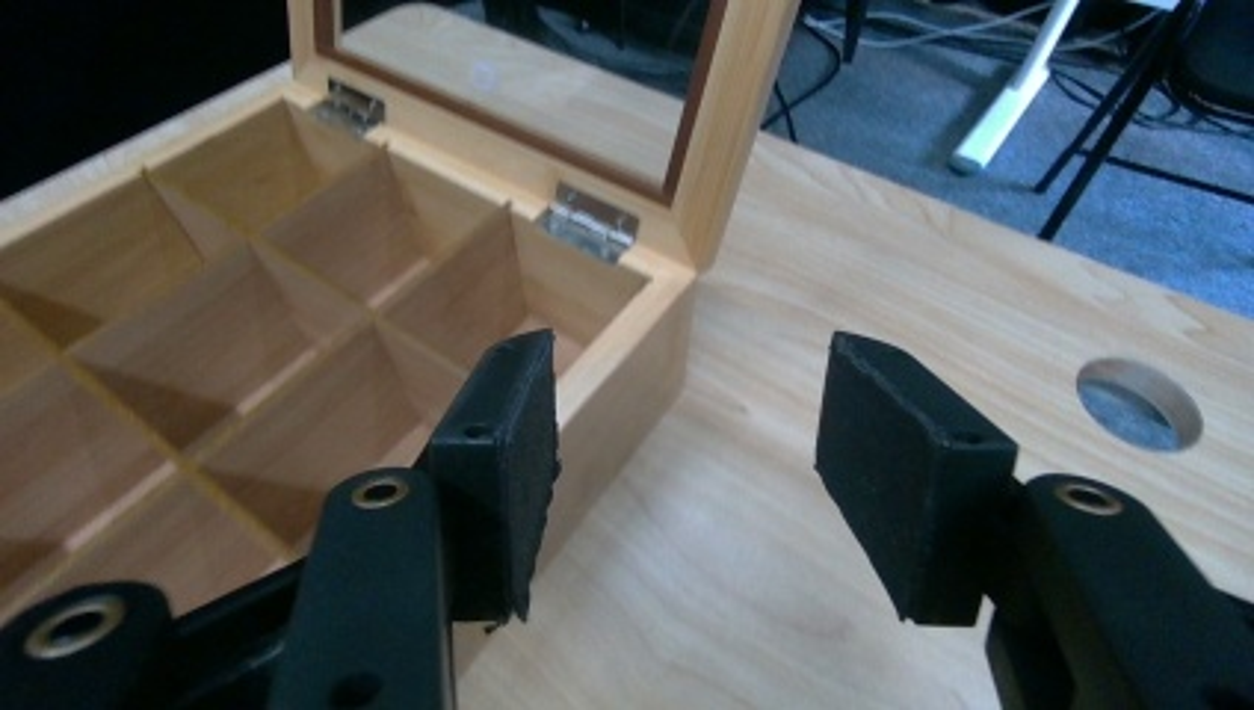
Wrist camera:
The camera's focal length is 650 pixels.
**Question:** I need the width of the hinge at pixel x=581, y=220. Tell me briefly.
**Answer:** Close to 2 centimetres.

